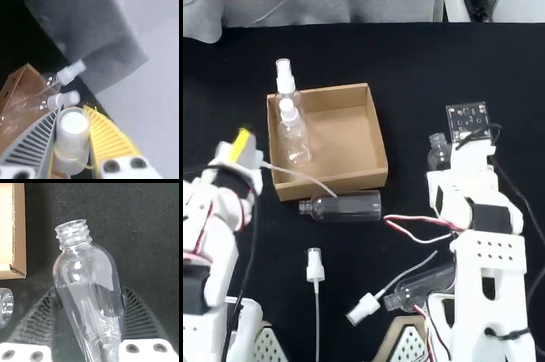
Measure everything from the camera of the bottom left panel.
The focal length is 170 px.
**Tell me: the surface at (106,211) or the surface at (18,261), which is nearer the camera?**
the surface at (18,261)

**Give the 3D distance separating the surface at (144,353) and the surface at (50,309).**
6.1 centimetres

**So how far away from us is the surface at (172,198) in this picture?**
23.6 centimetres

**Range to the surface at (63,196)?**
22.9 centimetres

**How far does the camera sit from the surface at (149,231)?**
22.6 centimetres

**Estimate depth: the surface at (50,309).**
10.8 centimetres

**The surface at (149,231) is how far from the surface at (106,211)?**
6.4 centimetres

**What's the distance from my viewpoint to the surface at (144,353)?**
7.4 centimetres

